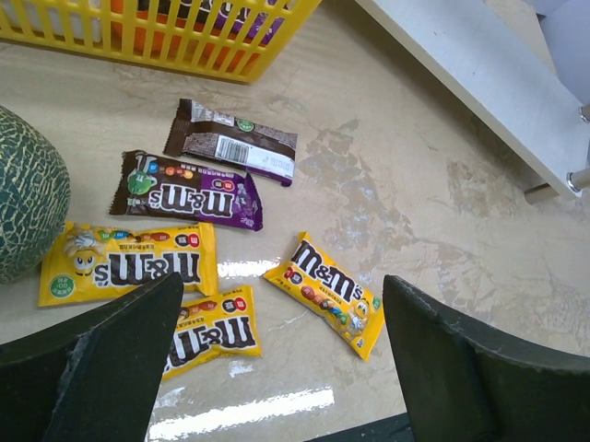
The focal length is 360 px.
Question: In the photo, compared with the yellow packet at (93, 262), is the purple packet at (159, 186) down or up?
Answer: up

Question: Does the purple packet at (159, 186) have to shift right to be in line with the gripper, which stays put? Answer yes or no.
Answer: yes

Question: Which way, right or left, must a person slide the yellow packet at (93, 262) in this image to put it in line with the gripper?
Answer: right

Question: Does the gripper undershoot the purple packet at (159, 186) with its fingertips when it advances 7 cm in its pointing direction? Answer yes or no.
Answer: yes

Question: Does a forward move of 10 cm take the gripper's fingertips past the yellow packet at (93, 262)? Answer yes or no.
Answer: yes

